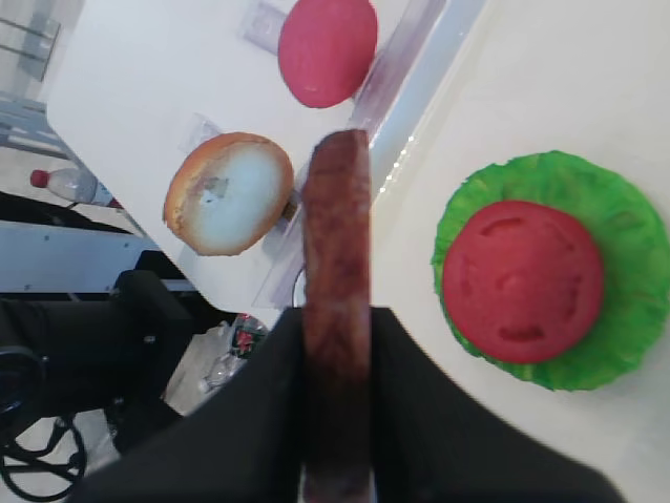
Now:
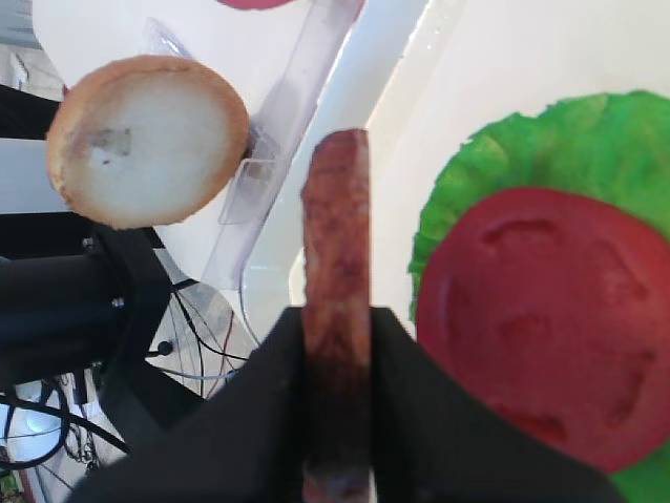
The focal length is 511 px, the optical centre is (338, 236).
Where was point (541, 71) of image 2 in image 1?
[500, 146]
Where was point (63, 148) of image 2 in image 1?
[188, 188]
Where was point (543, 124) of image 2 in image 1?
[508, 169]
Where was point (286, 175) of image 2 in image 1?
hidden
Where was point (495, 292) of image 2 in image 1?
[490, 261]
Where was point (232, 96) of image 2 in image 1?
[288, 163]
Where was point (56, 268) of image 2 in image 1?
[92, 310]
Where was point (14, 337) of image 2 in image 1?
[59, 367]
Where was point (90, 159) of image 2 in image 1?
[201, 197]
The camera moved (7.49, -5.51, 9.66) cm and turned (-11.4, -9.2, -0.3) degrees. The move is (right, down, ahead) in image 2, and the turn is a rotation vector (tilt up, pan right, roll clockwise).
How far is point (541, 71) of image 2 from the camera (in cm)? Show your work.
Same point in image 1: (500, 146)
Lens distortion: small
Without the rotation = (500, 146) rotated by (11.4, 9.2, 0.3) degrees = (610, 26)
Disparity in x = 610 - 541 = 69 px
Pixels from centre = 610 - 338 = 272 px
Depth = (focal length × move right - pixels from centre × move ahead) / disparity = (511 × 7.49 - 272 × 9.66) / 69 = (3827.39 - 2627.52) / 69 = 1199.87 / 69 = 17.4 cm
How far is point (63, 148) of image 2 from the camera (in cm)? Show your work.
Same point in image 1: (188, 188)
Lens distortion: small
Without the rotation = (188, 188) rotated by (11.4, 9.2, 0.3) degrees = (271, 85)
Disparity in x = 271 - 63 = 208 px
Pixels from centre = 271 - 338 = -67 px
Depth = (focal length × move right - pixels from centre × move ahead) / disparity = (511 × 7.49 - (-67) × 9.66) / 208 = (3827.39 - (-647.22)) / 208 = 4474.61 / 208 = 21.5 cm
